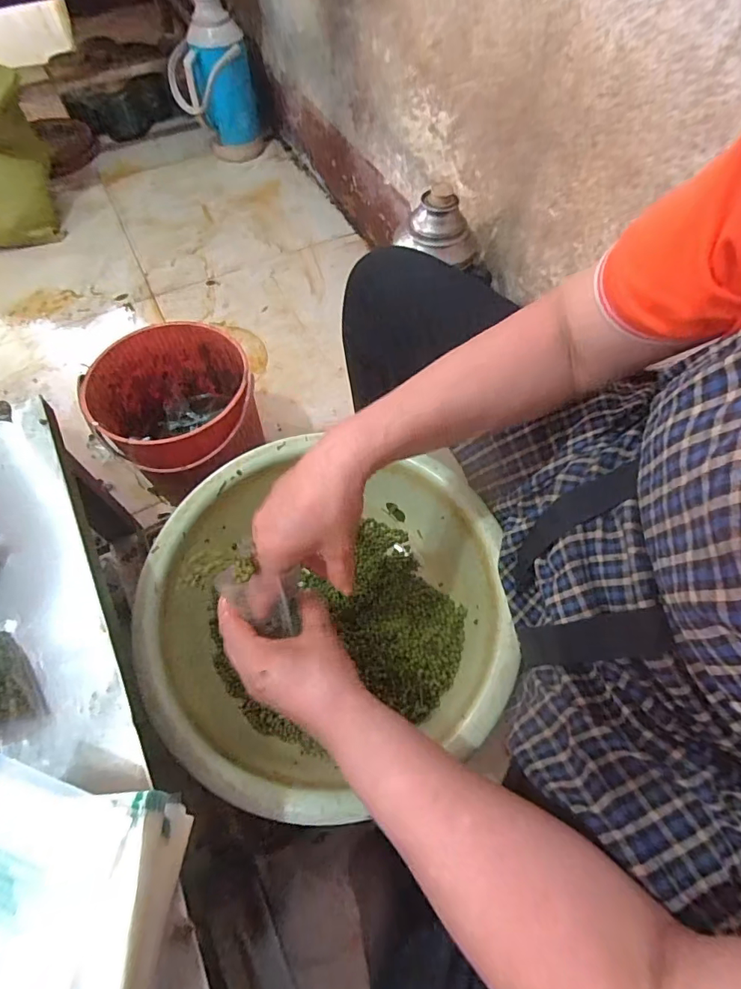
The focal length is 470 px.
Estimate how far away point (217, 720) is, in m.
0.459
